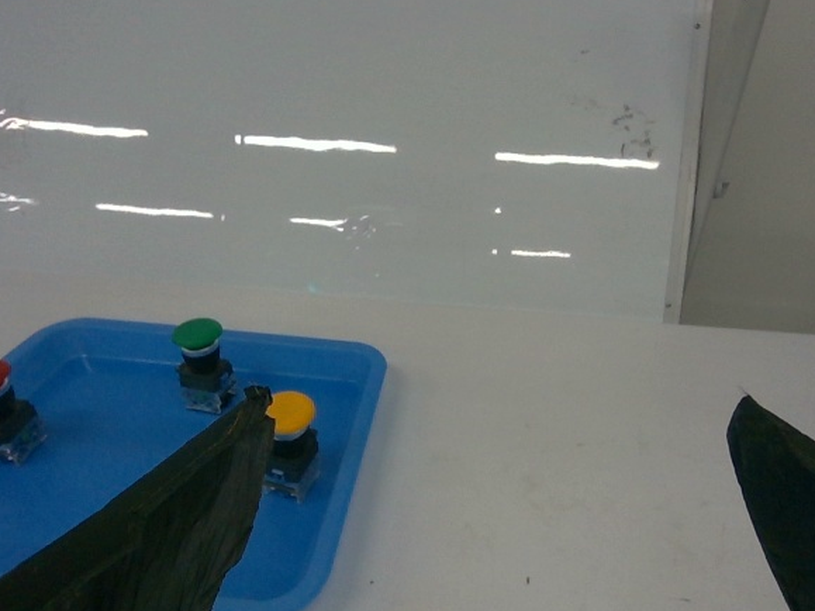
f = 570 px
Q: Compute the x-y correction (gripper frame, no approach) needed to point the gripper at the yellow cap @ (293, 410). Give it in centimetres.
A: The in-plane displacement from the gripper axis to the yellow cap @ (293, 410) amounts to 11.4 centimetres to the left and 19.0 centimetres down.
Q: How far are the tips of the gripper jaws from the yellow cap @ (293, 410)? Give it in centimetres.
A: Close to 30.6 centimetres.
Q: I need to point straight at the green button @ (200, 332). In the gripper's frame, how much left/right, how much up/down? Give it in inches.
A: It's 8.2 inches to the left and 7.3 inches down in the gripper's frame.
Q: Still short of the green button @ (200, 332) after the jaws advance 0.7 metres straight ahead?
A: no
